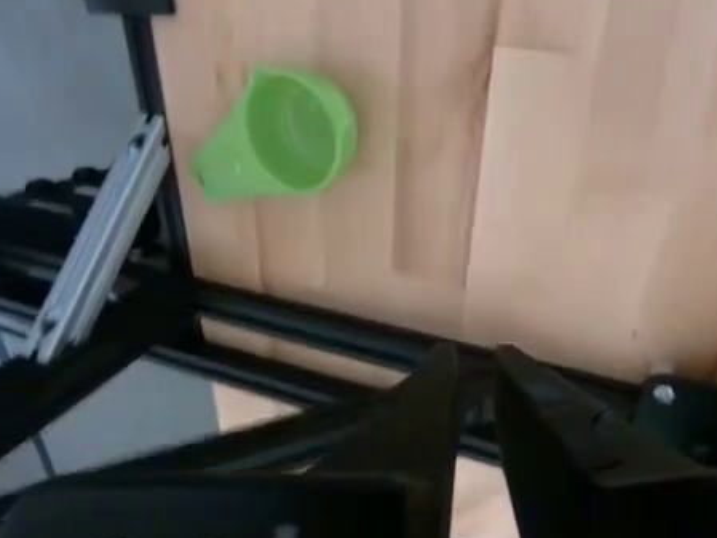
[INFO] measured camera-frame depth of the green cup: 11 in
